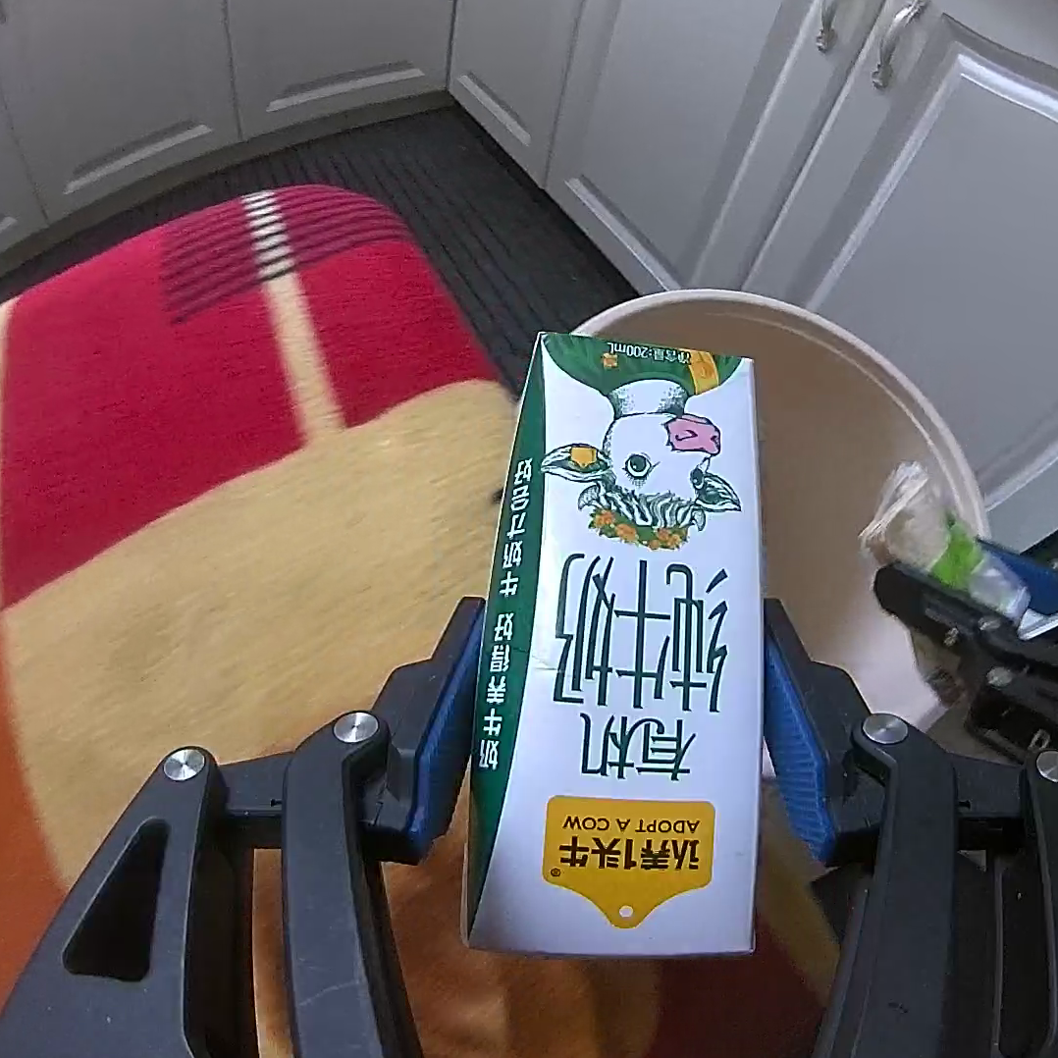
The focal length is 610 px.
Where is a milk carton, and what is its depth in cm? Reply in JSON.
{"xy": [618, 704], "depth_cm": 9.3}
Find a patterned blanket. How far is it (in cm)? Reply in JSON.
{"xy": [198, 487], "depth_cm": 15.0}
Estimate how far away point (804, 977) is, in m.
0.12
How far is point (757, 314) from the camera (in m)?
0.35
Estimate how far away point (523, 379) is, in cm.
83.3
